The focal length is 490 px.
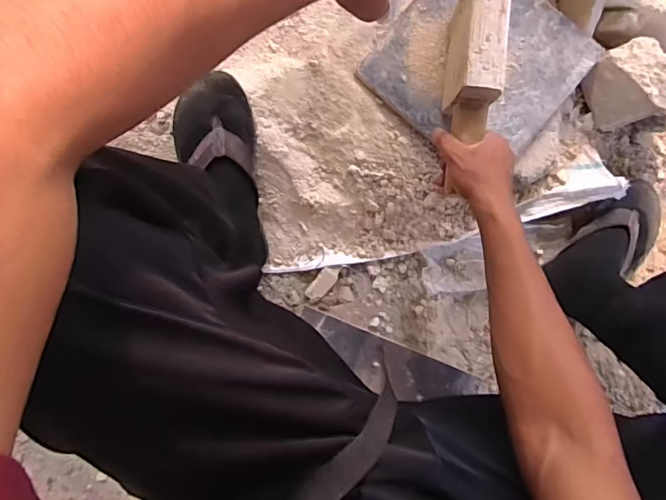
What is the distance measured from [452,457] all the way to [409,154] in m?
0.390

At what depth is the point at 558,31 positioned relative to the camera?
64.0 centimetres

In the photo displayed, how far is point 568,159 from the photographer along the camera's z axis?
2.366 feet

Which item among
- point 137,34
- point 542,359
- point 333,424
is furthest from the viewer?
point 542,359

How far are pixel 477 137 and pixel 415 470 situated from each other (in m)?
0.370

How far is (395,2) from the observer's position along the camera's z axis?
640mm

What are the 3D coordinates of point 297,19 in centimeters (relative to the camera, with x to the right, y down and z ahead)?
(-4.8, -31.5, 65.5)

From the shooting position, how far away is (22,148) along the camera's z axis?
172 mm

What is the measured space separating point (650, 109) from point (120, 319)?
2.316 feet

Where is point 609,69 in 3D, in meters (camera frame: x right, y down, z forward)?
(0.382, -0.249, 0.657)

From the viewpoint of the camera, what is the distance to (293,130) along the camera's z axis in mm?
661

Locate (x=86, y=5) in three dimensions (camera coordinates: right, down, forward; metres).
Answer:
(-0.100, -0.099, 0.197)

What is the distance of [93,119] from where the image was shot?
0.195 metres

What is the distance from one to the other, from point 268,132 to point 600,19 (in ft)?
1.598

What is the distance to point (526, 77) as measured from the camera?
647 mm

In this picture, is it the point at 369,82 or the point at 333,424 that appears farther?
the point at 369,82

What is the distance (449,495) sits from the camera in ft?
1.297

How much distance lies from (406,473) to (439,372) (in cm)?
24.5

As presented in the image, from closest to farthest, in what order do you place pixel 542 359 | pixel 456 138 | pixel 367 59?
pixel 542 359 → pixel 456 138 → pixel 367 59

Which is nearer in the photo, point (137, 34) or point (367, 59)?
point (137, 34)

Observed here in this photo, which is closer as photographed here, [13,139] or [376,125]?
[13,139]

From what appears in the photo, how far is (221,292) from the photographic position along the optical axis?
1.015 ft

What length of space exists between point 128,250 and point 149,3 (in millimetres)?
114
